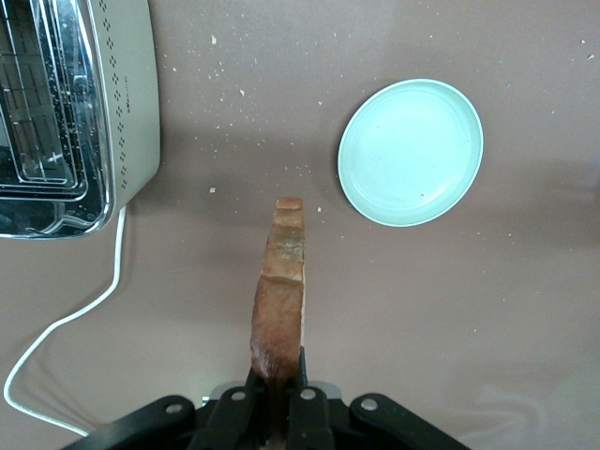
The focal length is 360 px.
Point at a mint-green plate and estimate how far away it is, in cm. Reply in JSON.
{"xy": [411, 147], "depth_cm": 49.7}
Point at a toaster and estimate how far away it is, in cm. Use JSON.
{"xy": [80, 127], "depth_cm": 27.8}
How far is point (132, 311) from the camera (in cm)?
56.6
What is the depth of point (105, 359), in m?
0.599
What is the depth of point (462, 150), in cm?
50.4
